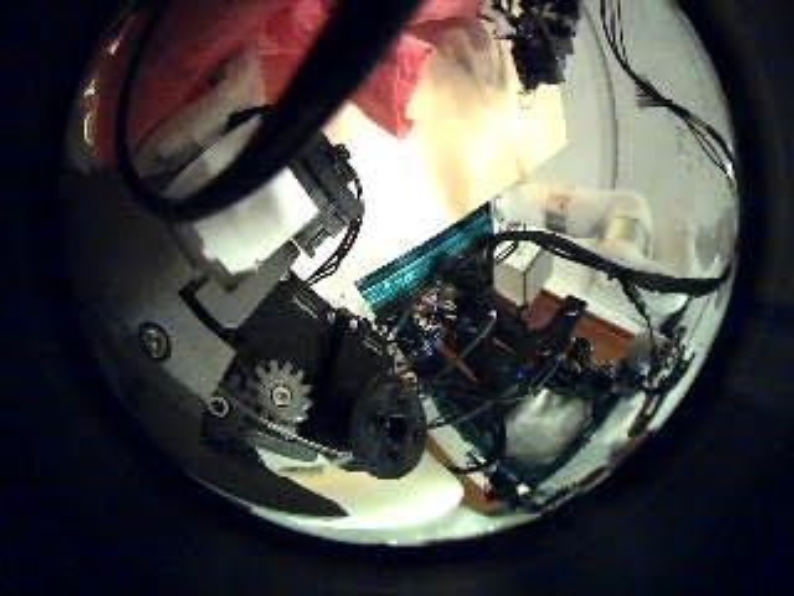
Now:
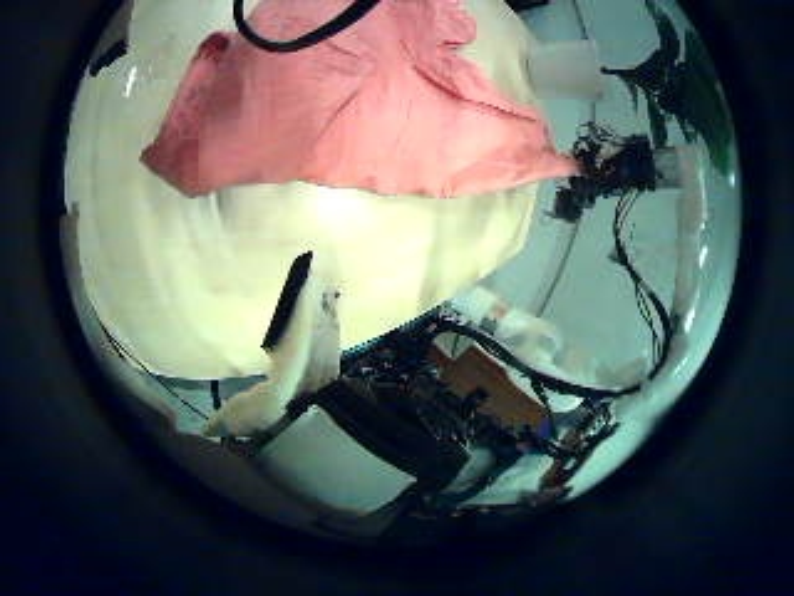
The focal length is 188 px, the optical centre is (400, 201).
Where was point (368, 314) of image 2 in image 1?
[386, 205]
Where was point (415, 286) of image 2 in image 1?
[440, 166]
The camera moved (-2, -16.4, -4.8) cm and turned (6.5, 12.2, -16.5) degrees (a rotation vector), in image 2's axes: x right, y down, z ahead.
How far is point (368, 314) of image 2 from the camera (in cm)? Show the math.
Same point in image 1: (386, 205)
Lens distortion: too large to triangulate
Depth: about 27.4 cm
